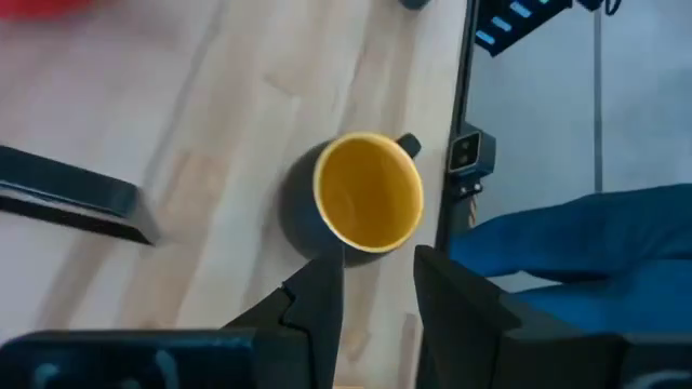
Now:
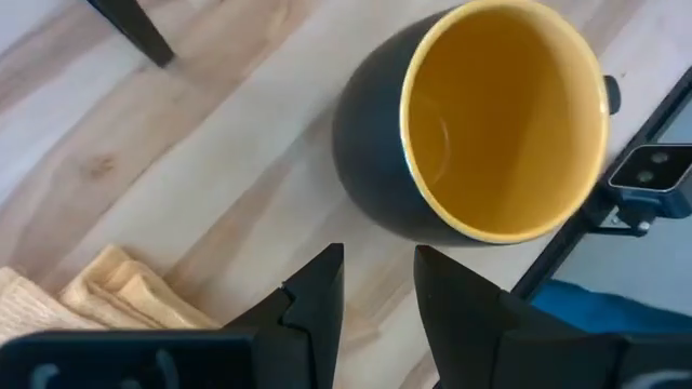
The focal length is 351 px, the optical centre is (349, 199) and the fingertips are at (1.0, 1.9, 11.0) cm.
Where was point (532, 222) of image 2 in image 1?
[405, 229]
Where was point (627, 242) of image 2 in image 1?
[475, 198]
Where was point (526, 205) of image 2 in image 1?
[399, 222]
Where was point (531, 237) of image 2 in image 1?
[407, 237]
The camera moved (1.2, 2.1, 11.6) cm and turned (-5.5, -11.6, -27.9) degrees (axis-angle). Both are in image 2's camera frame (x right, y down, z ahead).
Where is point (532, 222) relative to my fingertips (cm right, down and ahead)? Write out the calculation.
In image 1: (405, 229)
Lens distortion: small
With the camera's turn undone = (405, 229) rotated by (5.5, 11.6, 27.9) degrees = (464, 238)
Parallax in x = 464 − 532 = -68 px
Pixels from centre = 464 − 349 = 115 px
Depth = (focal length × move right − pixels from centre × move ahead) ÷ parallax = (351 × 1.2 − 115 × 11.6) ÷ (-68) = (421.2 − 1334) ÷ (-68) = -912.8 ÷ (-68) = 13.4 cm
Right of the camera = (x − centre x) × depth ÷ focal length = (532 − 349) × 13.4 ÷ 351 = 7.0 cm
Down from the camera = (y − centre y) × depth ÷ focal length = (222 − 199) × 13.4 ÷ 351 = 0.9 cm
From the fingertips = (right, down, depth) − fingertips = (7.0, 0.9, 13.4) − (1.0, 1.9, 11.0) = (6.0, -1.0, 2.4) cm
Would closing now pinch that exact spot? no
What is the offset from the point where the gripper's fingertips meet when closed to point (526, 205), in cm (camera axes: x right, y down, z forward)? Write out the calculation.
In image 1: (399, 222)
Lens distortion: small
With the camera's turn undone = (399, 222) rotated by (5.5, 11.6, 27.9) degrees = (462, 229)
Parallax in x = 462 − 526 = -64 px
Pixels from centre = 462 − 349 = 113 px
Depth = (focal length × move right − pixels from centre × move ahead) ÷ parallax = (351 × 1.2 − 113 × 11.6) ÷ (-64) = (421.2 − 1310.8) ÷ (-64) = -889.6 ÷ (-64) = 13.9 cm
Right of the camera = (x − centre x) × depth ÷ focal length = (526 − 349) × 13.9 ÷ 351 = 7.0 cm
Down from the camera = (y − centre y) × depth ÷ focal length = (205 − 199) × 13.9 ÷ 351 = 0.2 cm
From the fingertips = (right, down, depth) − fingertips = (7.0, 0.2, 13.9) − (1.0, 1.9, 11.0) = (6.0, -1.7, 2.9) cm
Would closing now pinch that exact spot? no
